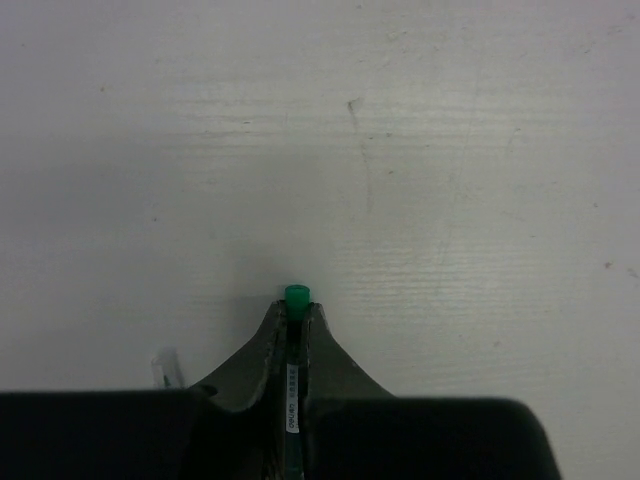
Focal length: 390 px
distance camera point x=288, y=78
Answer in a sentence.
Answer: I'd estimate 13.4 centimeters.
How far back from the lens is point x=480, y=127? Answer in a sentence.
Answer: That's 14.3 centimeters.
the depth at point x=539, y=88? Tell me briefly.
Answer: Somewhere near 14.2 centimeters.
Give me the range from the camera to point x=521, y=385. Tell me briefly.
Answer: Approximately 16.8 centimeters.
